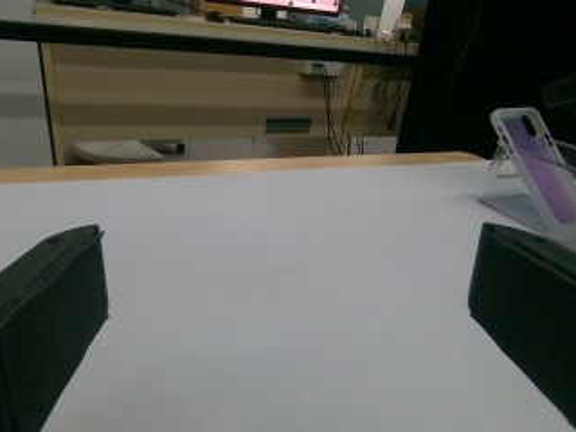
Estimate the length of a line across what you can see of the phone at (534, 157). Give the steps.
Actual span ≈ 15.3 cm
Edge pixels: (509, 109), (575, 233)
Span in pixels = √((575 - 509)² + (233 - 109)²) = 140 px
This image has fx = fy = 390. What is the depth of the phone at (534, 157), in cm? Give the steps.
Depth = focal length × actual span / span in pixels = 390 × 15.3 / 140 = 42.6 cm
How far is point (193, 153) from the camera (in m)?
2.171
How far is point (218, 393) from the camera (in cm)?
19.5
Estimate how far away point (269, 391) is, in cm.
19.9
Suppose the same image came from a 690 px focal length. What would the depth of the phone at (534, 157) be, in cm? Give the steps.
Depth = focal length × actual span / span in pixels = 690 × 15.3 / 140 = 75.4 cm
